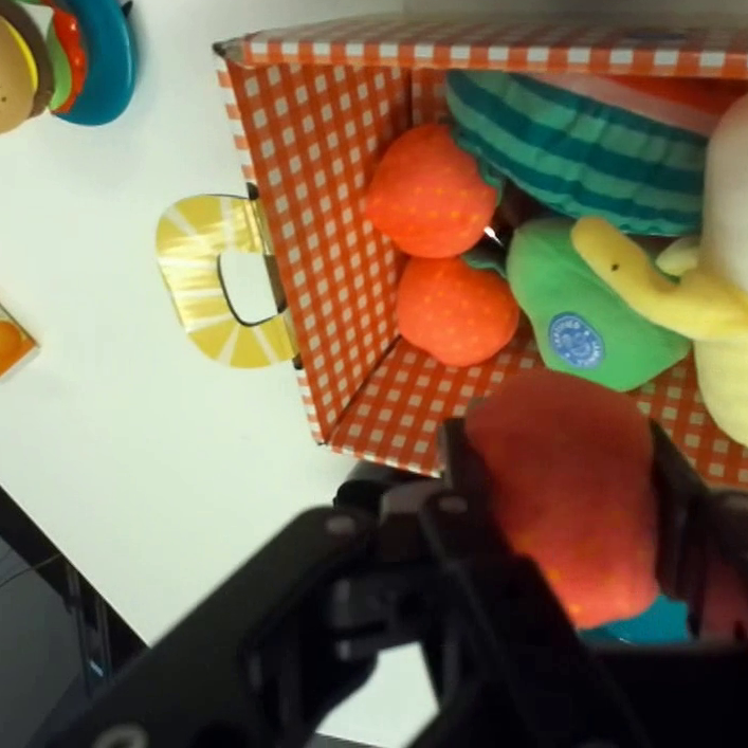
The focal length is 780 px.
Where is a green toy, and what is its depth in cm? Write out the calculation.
Pixel: (591, 298)
Opposite edges: (510, 245), (646, 382)
Size in the image = √((646 - 510)² + (382 - 245)²) = 193 px
True size ≈ 7.5 cm
Distance = focal length × true size / size in the image = 780 × 7.5 / 193 = 30.3 cm
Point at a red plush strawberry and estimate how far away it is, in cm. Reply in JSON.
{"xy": [569, 505], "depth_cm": 15.1}
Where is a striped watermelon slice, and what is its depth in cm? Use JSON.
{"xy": [580, 151], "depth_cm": 25.1}
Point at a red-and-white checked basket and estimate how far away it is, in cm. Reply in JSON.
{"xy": [316, 251], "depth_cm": 30.2}
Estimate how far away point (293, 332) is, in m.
0.308
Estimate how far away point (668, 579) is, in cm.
15.1
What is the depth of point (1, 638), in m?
2.765
